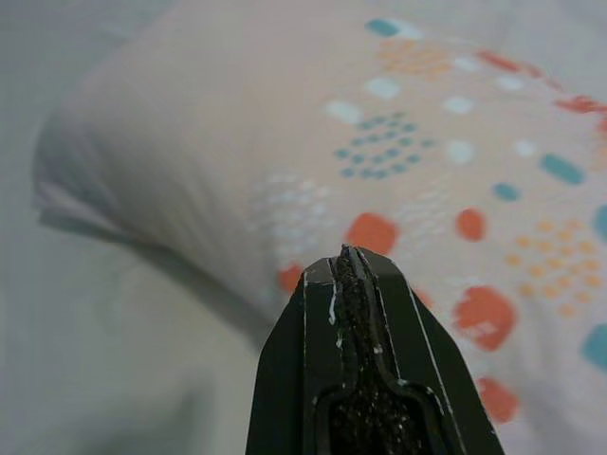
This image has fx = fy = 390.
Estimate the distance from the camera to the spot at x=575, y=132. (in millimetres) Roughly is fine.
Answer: 263 mm
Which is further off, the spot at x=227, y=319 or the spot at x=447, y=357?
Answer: the spot at x=227, y=319
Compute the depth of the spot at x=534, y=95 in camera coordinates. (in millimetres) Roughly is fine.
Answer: 286 mm
